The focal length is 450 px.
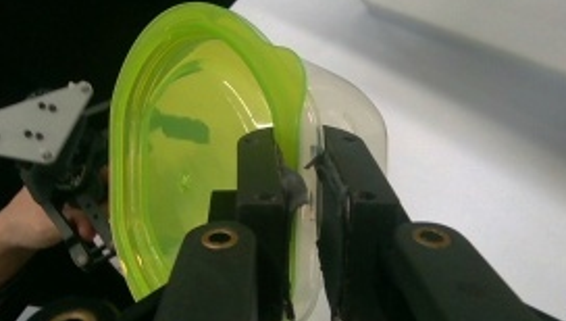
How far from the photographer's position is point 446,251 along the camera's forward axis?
72 mm

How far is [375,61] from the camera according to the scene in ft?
1.17

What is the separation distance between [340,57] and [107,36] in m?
0.88

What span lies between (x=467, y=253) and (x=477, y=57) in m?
0.27

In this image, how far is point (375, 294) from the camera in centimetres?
8.4

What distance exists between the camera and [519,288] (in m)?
0.23

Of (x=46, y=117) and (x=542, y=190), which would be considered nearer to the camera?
(x=542, y=190)

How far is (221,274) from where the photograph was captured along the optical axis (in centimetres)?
6.6

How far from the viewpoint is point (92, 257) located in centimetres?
30.5

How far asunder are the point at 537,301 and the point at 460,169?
81 millimetres

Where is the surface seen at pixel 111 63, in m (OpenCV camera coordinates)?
(-0.441, -0.248, 1.125)

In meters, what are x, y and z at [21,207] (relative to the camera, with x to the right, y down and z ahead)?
(-0.213, 0.038, 0.357)

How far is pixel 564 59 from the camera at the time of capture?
252 mm

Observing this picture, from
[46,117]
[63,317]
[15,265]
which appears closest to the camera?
[63,317]

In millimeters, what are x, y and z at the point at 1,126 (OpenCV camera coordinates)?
(-176, -21, 271)

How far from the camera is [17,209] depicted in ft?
1.18

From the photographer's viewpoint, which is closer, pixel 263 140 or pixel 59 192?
pixel 263 140

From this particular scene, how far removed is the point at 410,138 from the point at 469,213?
0.07m

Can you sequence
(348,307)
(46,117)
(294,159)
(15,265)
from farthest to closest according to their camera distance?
(15,265)
(46,117)
(294,159)
(348,307)

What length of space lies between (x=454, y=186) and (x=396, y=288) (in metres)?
0.21

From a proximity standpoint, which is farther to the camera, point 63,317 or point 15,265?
point 15,265

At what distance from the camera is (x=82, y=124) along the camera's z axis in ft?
1.04
